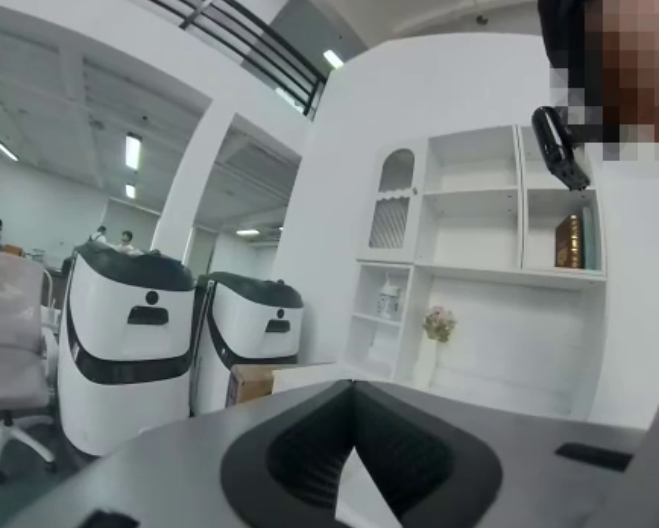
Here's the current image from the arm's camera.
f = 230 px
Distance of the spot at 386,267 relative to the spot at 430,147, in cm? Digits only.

63.8

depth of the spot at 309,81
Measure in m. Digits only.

2.437

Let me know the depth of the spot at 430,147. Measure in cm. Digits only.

99.7

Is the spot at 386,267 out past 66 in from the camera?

no

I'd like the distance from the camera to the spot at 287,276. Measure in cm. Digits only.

192.0

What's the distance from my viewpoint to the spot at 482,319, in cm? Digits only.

87.0

